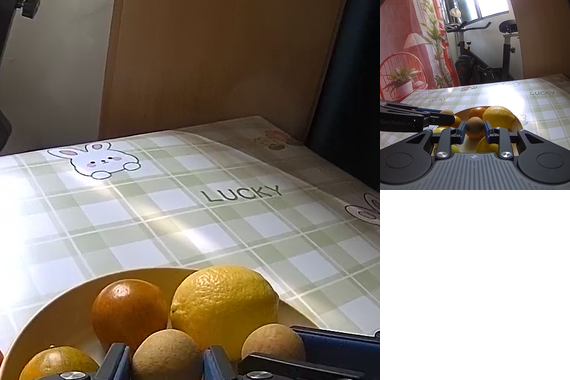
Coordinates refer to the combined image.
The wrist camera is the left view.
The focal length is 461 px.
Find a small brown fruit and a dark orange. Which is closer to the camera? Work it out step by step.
Small brown fruit: at (165, 363), depth ≈ 14.6 cm
Dark orange: at (129, 312), depth ≈ 24.2 cm
Compare the depths: 14.6 < 24.2
Answer: small brown fruit
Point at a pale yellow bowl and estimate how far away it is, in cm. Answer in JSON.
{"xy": [57, 317], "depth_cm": 24.9}
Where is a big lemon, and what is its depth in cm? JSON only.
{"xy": [225, 304], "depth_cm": 23.5}
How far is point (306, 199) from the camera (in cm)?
45.2
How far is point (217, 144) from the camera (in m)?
0.529
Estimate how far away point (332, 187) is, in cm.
48.6
